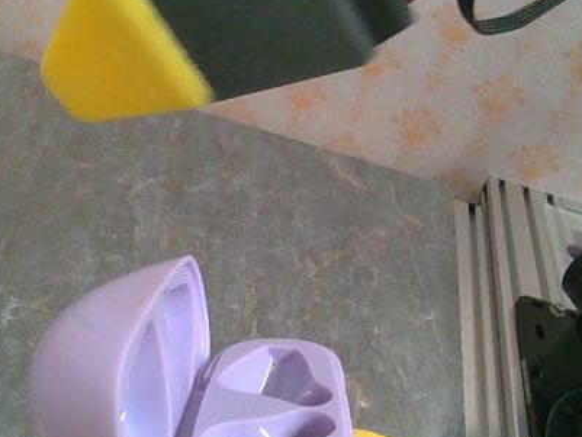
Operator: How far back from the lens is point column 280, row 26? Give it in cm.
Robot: The camera is 11.2cm from point column 280, row 26.
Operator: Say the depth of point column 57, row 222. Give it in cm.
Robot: Roughly 46.7cm from the viewpoint.
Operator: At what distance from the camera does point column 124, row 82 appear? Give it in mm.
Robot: Roughly 118mm from the viewpoint.
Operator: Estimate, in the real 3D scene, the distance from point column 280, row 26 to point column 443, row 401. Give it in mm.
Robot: I'd say 367mm.
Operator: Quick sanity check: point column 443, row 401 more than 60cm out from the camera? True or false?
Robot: False.
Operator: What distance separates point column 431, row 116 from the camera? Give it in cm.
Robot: I'd estimate 67.6cm.
